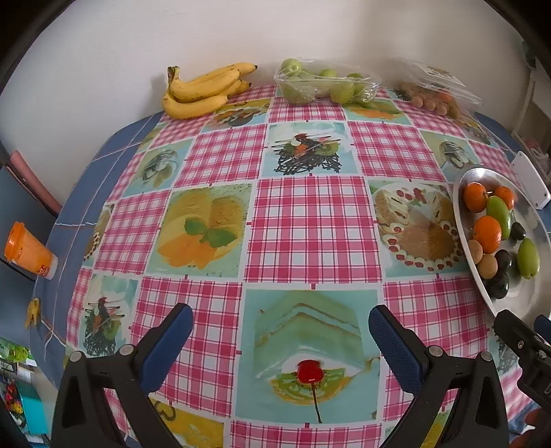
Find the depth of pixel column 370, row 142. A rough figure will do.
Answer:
250 mm
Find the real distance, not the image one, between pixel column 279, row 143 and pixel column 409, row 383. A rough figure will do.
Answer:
291 mm
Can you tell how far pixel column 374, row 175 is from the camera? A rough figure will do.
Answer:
222 mm
